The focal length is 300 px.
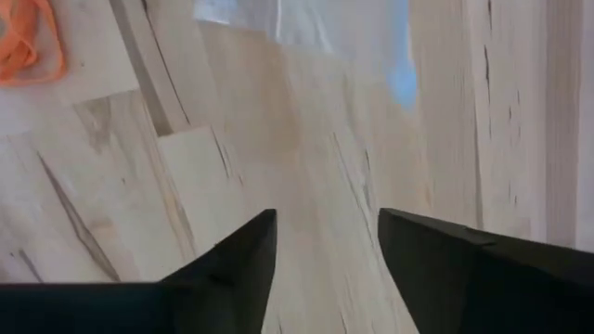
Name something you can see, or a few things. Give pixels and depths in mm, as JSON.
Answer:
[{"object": "bag", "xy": [306, 22], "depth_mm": 187}]

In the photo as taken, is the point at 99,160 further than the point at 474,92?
No

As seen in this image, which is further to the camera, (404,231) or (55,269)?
(55,269)

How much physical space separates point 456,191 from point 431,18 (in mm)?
127

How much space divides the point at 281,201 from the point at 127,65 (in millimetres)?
128

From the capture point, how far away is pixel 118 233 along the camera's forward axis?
0.199 m

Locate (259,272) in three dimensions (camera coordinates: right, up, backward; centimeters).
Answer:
(-1.0, -2.6, -7.6)

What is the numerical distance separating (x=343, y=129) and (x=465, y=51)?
101 millimetres

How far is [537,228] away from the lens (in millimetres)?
253

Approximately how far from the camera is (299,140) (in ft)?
0.667

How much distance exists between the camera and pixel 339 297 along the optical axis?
0.237 m

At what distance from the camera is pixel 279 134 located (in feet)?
0.657

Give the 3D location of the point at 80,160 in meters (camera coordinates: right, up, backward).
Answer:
(-0.135, 0.005, -0.185)

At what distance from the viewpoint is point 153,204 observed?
198 mm

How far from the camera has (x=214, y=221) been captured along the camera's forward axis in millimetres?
207

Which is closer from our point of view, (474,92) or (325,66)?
(325,66)

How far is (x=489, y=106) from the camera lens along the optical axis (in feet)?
0.722

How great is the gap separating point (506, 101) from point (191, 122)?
0.740ft
